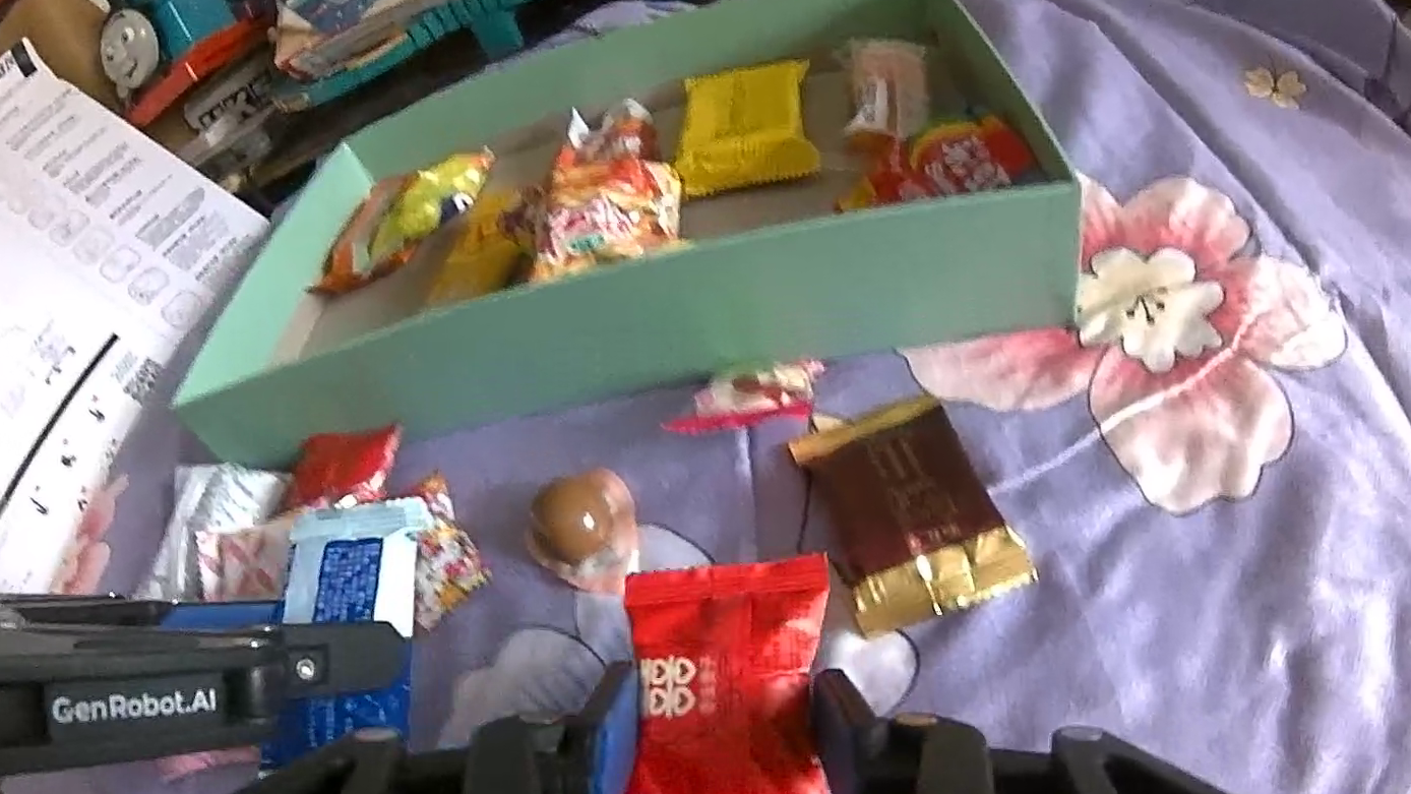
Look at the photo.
If I pad the canvas so the lilac floral cloth seen at column 1254, row 479 ends up centred, which side needs the extra padding, left or right?

right

For the part of the lilac floral cloth seen at column 1254, row 479 to be deleted by the crop, which half of the frame should be trimmed off, right or left?

right

